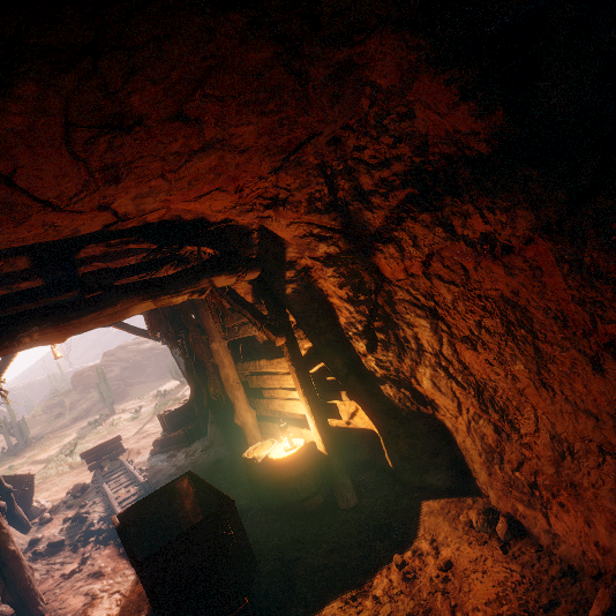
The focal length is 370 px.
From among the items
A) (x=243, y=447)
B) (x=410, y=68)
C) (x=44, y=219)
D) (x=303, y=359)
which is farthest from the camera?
(x=243, y=447)

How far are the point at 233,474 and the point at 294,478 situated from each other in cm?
288

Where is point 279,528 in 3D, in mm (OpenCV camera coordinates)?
(-429, 3361, 5459)

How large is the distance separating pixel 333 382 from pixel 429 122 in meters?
3.93

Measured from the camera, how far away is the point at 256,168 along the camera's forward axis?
130 inches

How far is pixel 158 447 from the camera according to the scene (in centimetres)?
1111

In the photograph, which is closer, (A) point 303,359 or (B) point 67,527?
(A) point 303,359

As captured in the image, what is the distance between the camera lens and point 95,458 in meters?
10.8

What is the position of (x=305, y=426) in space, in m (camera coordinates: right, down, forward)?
(-0.06, 2.49, 7.63)

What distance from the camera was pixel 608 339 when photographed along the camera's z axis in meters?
2.67

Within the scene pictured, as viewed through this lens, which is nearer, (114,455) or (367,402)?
(367,402)

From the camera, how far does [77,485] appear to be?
10963mm

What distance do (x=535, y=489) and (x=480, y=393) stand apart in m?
1.05

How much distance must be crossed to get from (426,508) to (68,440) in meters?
22.6

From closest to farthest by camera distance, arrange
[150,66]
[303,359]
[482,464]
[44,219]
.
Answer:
[150,66] < [44,219] < [482,464] < [303,359]

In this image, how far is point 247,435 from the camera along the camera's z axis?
24.6ft

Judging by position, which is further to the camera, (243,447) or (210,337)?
(243,447)

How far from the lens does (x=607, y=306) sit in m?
2.63

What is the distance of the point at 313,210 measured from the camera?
3934 millimetres

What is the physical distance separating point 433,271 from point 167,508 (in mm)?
4346

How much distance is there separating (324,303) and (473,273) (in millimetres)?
2089

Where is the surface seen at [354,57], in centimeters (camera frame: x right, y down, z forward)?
(30, -159, 243)

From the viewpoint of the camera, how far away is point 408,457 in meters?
5.19
